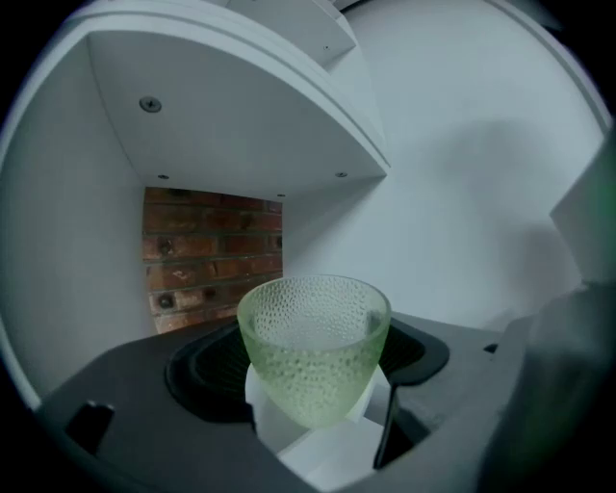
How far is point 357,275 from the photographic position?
194mm

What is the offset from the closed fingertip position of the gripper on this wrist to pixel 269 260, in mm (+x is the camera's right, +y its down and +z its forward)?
(-120, -11, 290)

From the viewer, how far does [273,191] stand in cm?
23.0

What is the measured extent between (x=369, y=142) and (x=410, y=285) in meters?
0.164

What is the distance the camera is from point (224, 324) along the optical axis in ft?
0.231

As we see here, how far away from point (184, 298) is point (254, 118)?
0.349m

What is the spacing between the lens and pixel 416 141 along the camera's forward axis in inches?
5.26

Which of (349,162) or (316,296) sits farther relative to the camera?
(349,162)

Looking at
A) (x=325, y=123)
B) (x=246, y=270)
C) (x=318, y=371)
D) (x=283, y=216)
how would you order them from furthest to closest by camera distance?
(x=246, y=270) > (x=283, y=216) > (x=325, y=123) > (x=318, y=371)

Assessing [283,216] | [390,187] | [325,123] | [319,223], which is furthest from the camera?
[283,216]

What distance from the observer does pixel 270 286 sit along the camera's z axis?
99 millimetres

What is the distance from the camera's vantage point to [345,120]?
85 mm

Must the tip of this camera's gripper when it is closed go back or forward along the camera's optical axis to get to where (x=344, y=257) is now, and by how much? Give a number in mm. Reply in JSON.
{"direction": "forward", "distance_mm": 98}

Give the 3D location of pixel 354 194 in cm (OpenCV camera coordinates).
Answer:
(6.2, -7.0, 19.0)

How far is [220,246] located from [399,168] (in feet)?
1.199

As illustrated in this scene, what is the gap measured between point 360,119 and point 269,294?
16.5 centimetres

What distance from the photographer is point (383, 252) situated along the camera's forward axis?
0.170 meters

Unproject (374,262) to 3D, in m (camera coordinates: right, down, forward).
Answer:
(0.084, 0.022, 0.177)

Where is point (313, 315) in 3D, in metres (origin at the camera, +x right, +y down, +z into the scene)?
(0.003, 0.054, 0.104)

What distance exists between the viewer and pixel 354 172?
0.159 metres

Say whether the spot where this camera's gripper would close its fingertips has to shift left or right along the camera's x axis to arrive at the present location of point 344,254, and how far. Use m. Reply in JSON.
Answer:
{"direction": "right", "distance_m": 0.042}

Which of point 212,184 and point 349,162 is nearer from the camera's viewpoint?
point 349,162

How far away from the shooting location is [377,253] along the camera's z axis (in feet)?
0.572

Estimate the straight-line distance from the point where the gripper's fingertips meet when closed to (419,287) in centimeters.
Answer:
12.8

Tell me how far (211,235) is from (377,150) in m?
0.339

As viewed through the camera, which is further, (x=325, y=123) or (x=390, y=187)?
(x=390, y=187)

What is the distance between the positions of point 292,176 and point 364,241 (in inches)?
4.96
